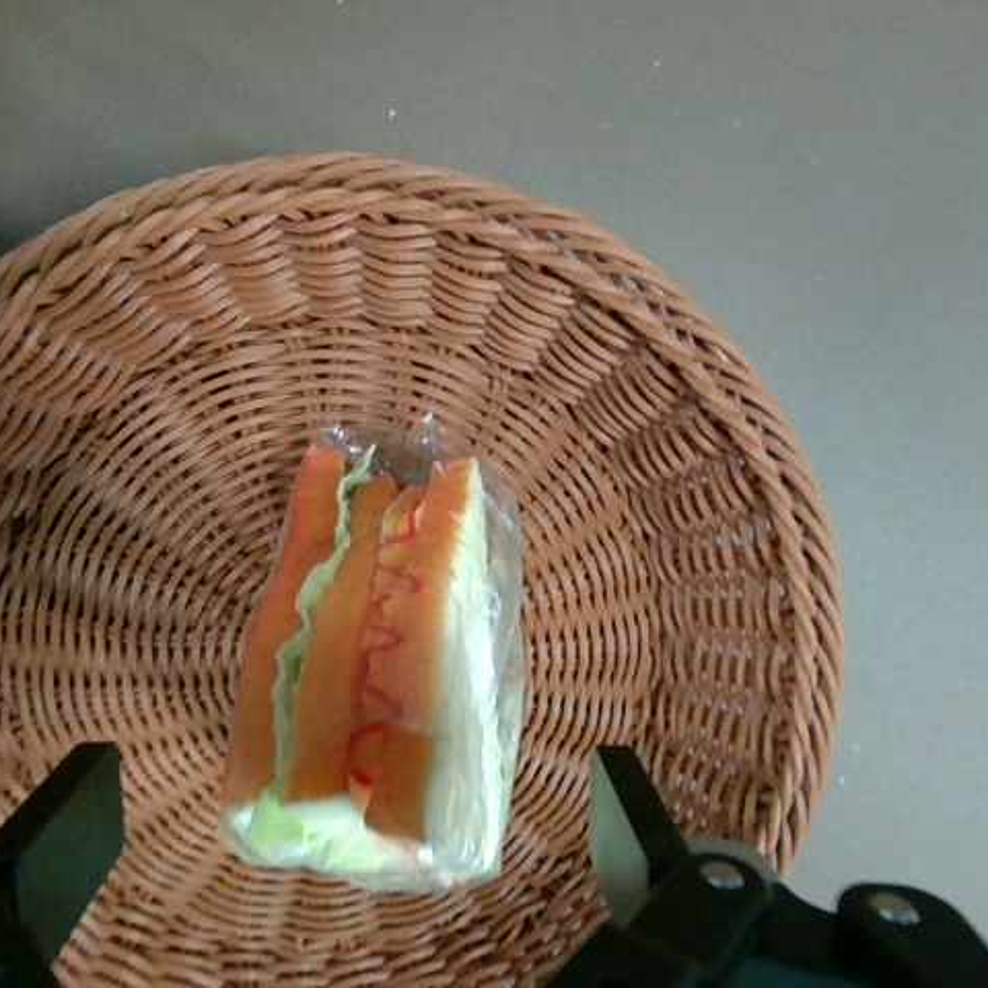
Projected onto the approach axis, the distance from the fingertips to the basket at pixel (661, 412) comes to 8.3 cm.
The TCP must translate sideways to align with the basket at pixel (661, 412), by 8.3 cm to the right.
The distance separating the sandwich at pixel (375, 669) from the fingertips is 1.9 cm.
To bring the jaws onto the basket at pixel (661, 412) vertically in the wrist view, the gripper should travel 6.7 cm up.
